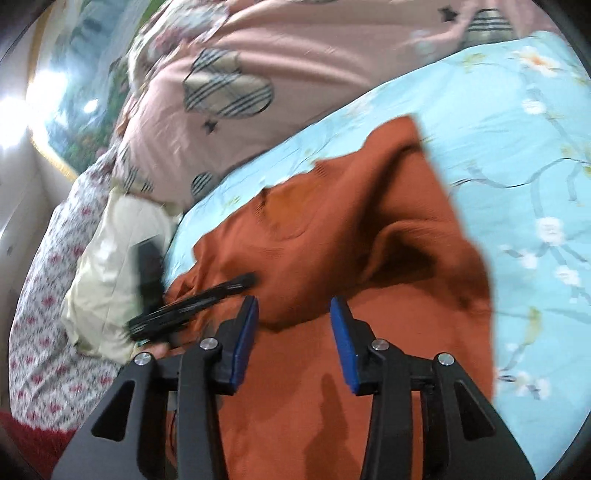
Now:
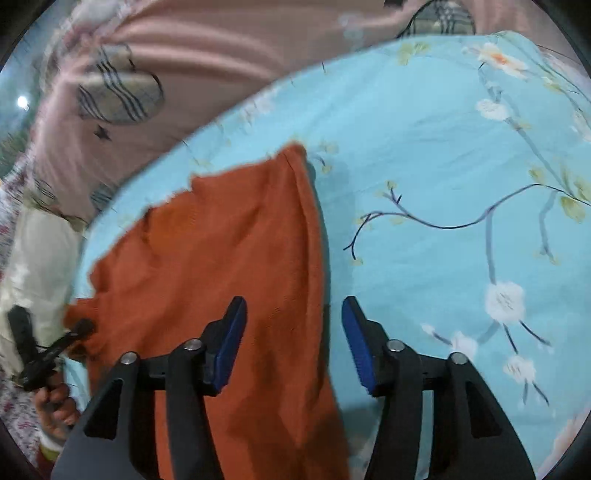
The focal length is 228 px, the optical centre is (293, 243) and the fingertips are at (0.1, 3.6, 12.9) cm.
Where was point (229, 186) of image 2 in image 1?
[351, 163]
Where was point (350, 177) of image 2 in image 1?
[442, 159]
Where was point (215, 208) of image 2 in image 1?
[338, 182]
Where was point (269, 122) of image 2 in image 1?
[371, 119]
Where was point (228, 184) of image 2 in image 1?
[350, 162]
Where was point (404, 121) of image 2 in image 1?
[473, 119]
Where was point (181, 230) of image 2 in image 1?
[302, 203]
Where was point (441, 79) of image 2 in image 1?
[496, 84]
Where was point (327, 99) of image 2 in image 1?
[415, 101]
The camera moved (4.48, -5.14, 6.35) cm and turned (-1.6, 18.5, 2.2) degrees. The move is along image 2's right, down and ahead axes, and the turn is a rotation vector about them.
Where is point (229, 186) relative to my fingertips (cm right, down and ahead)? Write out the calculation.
Same point in image 1: (351, 163)
Lens distortion: too large to triangulate
Depth by eye: about 21.5 cm
Right of the camera: about -6.4 cm
Down from the camera: about -5.7 cm
From the fingertips = (right, down, depth) - fingertips = (-6.4, -5.7, 21.5) - (0.1, 3.6, 12.9) = (-6.5, -9.3, 8.6) cm
Between the fingers? no
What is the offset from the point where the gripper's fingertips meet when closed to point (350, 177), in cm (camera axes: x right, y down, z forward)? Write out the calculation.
Same point in image 1: (442, 159)
Lens distortion: too large to triangulate
Depth by eye: about 16.8 cm
Right of the camera: about 4.4 cm
Down from the camera: about -5.1 cm
From the fingertips = (right, down, depth) - fingertips = (4.4, -5.1, 16.8) - (0.1, 3.6, 12.9) = (4.3, -8.7, 3.9) cm
Between the fingers? no
